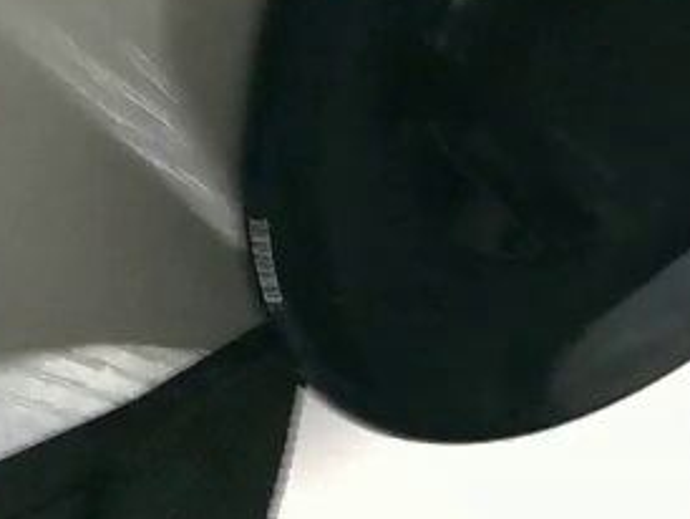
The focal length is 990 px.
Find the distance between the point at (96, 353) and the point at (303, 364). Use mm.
27 mm
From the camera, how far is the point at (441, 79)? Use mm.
122 mm
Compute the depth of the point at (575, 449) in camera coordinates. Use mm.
226 mm
